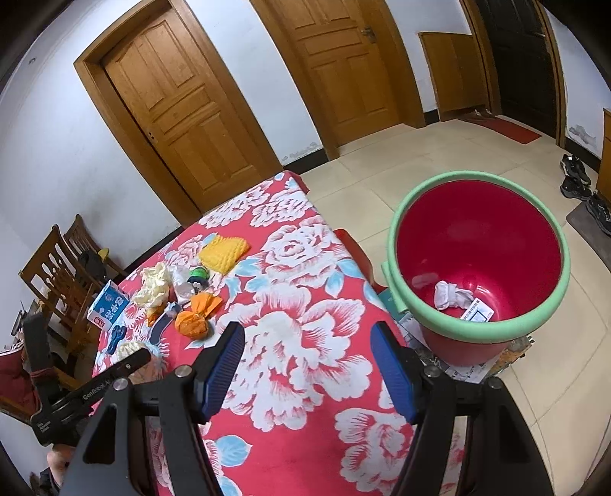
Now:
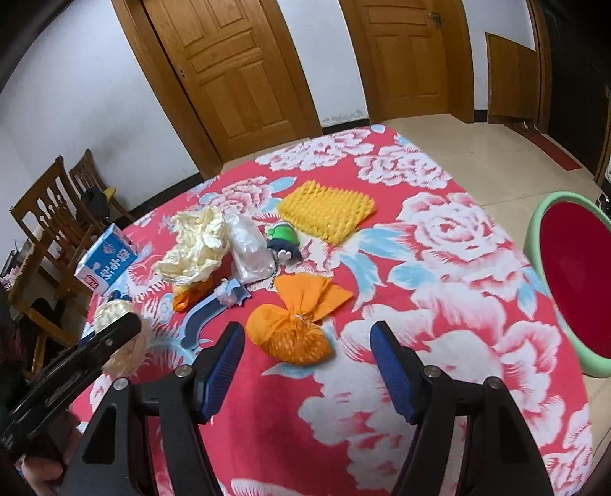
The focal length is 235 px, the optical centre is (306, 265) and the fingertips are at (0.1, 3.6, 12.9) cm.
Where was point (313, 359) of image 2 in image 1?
[195, 332]
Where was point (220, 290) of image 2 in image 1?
[167, 308]
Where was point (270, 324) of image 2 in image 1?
[181, 319]
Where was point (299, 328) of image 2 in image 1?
[193, 319]
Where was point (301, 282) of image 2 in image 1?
[199, 297]
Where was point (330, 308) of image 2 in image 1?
[211, 308]
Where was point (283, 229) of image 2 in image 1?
[198, 270]
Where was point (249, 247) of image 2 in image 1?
[177, 283]
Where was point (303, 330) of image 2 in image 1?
[195, 320]
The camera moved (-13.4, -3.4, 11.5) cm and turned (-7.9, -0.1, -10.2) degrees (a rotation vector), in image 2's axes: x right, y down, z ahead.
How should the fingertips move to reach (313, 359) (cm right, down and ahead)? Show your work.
In image 1: (195, 332)
Lens distortion: too large to triangulate
Depth ≈ 12.6 cm
Right of the camera ≈ 0.4 cm
Down from the camera ≈ 5.4 cm
From the fingertips = (right, down, depth) − fingertips = (0.4, 5.4, 12.6) − (0.1, 3.6, 12.9) = (0.3, 1.8, -0.3) cm
Would closing now pinch that exact spot? maybe
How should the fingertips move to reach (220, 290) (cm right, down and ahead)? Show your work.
In image 1: (167, 308)
Lens distortion: too large to triangulate
Depth ≈ 17.6 cm
Right of the camera ≈ -6.7 cm
Down from the camera ≈ 2.0 cm
From the fingertips = (right, down, depth) − fingertips = (-6.7, 2.0, 17.6) − (0.1, 3.6, 12.9) = (-6.8, -1.6, 4.7) cm
Would closing now pinch that exact spot? no
